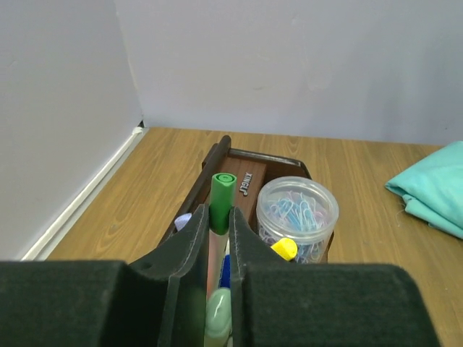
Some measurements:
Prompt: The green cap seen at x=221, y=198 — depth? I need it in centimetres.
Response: About 13 centimetres.

